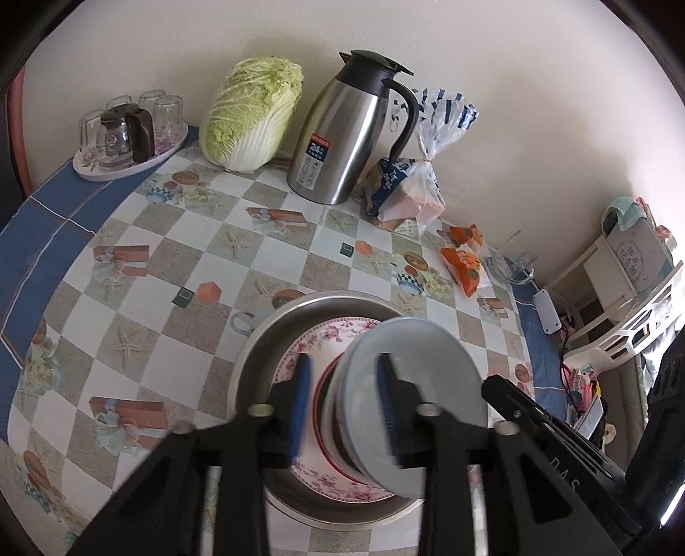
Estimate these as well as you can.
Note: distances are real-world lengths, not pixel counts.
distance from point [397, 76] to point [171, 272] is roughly 498 millimetres
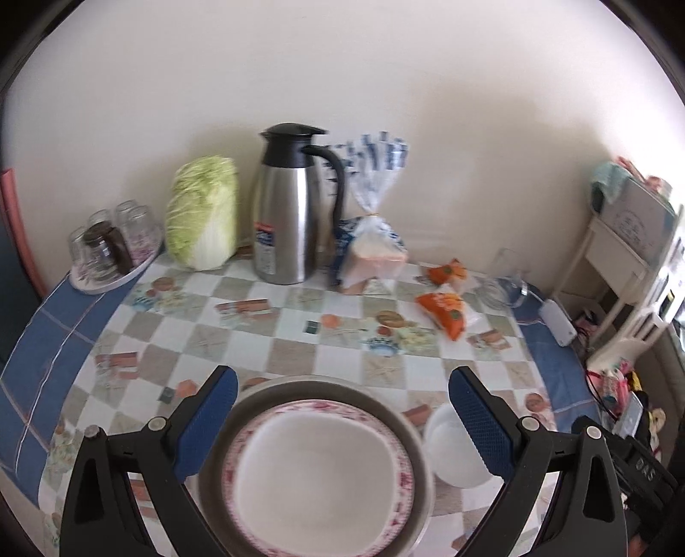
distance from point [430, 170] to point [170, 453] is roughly 557 millimetres
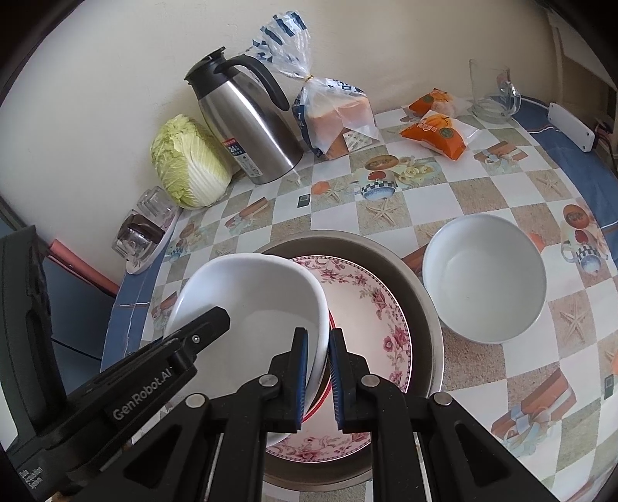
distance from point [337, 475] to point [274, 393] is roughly 131 millimetres
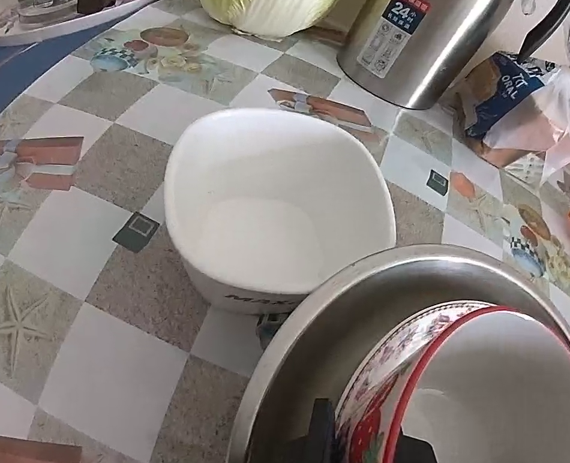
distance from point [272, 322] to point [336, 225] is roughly 67 millimetres
